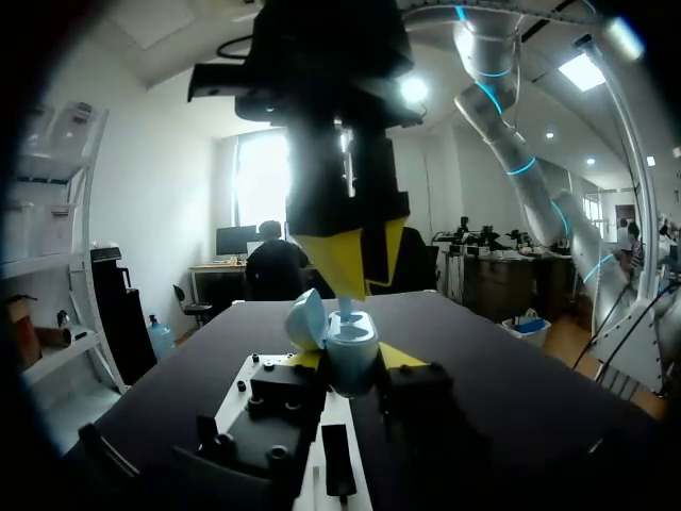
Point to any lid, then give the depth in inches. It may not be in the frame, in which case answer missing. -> (306, 320), 3.8 inches
